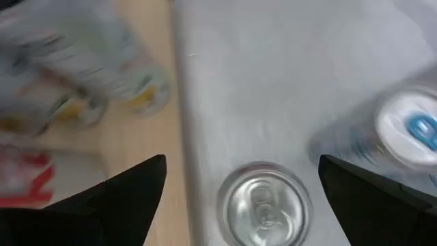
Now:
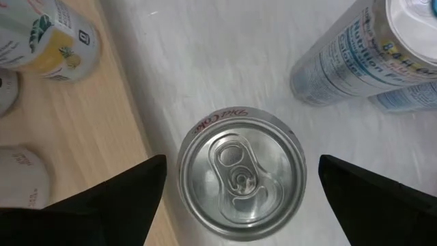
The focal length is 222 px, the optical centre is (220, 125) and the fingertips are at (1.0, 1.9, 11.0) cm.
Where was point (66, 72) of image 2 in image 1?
[143, 108]
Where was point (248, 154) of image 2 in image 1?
[273, 197]
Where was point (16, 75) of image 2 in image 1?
[105, 101]
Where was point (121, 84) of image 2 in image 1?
[178, 124]
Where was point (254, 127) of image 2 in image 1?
[280, 179]
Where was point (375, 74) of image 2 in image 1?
[369, 158]
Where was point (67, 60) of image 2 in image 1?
[148, 101]
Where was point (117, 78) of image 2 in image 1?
[175, 120]
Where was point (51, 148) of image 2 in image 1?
[112, 161]
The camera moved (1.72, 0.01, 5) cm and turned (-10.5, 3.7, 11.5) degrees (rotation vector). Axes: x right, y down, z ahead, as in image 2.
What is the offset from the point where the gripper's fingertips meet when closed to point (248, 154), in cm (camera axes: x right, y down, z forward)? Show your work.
In image 1: (273, 197)
Lens distortion: small, but there's too little parallax to triangulate reliably
Depth ≈ 9.3 cm
Right of the camera = (x - centre x) × depth / focal length = (248 - 220) × 9.3 / 222 = 1.2 cm
Down from the camera = (y - centre y) × depth / focal length = (154 - 125) × 9.3 / 222 = 1.2 cm
From the fingertips = (right, down, depth) - fingertips = (1.2, 1.2, 9.3) - (1.0, 1.9, 11.0) = (0.2, -0.7, -1.7) cm
Is that point where the fingertips would close? maybe
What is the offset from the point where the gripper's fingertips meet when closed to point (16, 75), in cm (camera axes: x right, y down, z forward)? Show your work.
In image 1: (105, 101)
Lens distortion: small
Corrected for the turn = (105, 101) rotated by (10.5, -3.7, -11.5) degrees = (76, 84)
Shift in x = 76 - 16 = 60 px
Pixels from centre = 76 - 220 = -144 px
Depth = (focal length × move right - pixels from centre × move ahead) / shift = (222 × 1.72 - (-144) × 5) / 60 = (381.84 - (-720)) / 60 = 1101.84 / 60 = 18.4 cm
Right of the camera ≈ -17.2 cm
Down from the camera ≈ -4.2 cm
From the fingertips = (right, down, depth) - fingertips = (-17.2, -4.2, 18.4) - (1.0, 1.9, 11.0) = (-18.2, -6.1, 7.4) cm
Is that point where the fingertips would close? no
